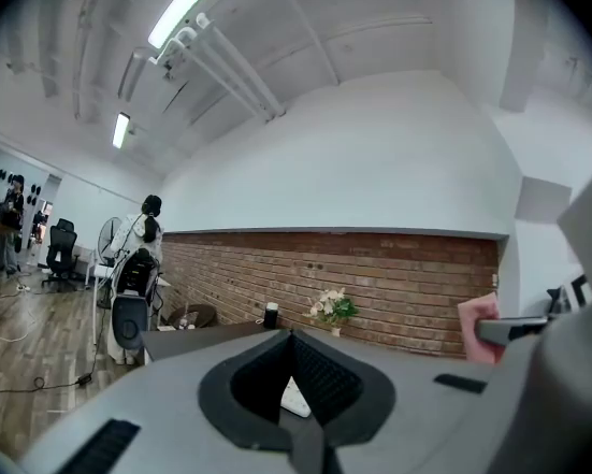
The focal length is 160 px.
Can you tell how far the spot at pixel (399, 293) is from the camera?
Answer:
Roughly 29.9 in.
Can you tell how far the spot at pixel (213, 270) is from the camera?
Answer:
Roughly 60.4 in.
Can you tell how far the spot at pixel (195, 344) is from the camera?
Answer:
Roughly 19.6 in.
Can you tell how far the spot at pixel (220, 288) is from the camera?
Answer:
Roughly 55.2 in.
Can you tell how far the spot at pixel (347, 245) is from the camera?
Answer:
Roughly 38.6 in.
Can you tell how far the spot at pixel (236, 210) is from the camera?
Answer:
Roughly 55.2 in.
